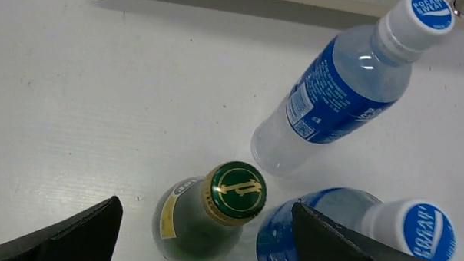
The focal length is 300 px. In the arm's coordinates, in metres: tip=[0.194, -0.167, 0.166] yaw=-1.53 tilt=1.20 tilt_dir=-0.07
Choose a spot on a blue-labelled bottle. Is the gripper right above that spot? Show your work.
Blue-labelled bottle: pixel (415, 227)
Where the gripper would land: (205, 208)
Error right in the image: about 0.073 m
Error up in the image: about -0.013 m
Image right, in the arm's axes = (cos(yaw), sin(yaw)) = (cos(-1.53), sin(-1.53)) = (0.041, -0.999)
Image up, in the arm's axes = (-sin(yaw), cos(yaw)) = (0.999, 0.041)
Move = error right * image right + error up * image up = 0.073 * (0.041, -0.999) + (-0.013) * (0.999, 0.041) = (-0.010, -0.073) m
Target = tip + move = (0.194, -0.167) + (-0.010, -0.073) = (0.184, -0.240) m
Distance to move = sqrt((-0.010)^2 + (-0.073)^2) = 0.074 m
Lined up (within 0.02 m)? 0.074 >= 0.02, so no
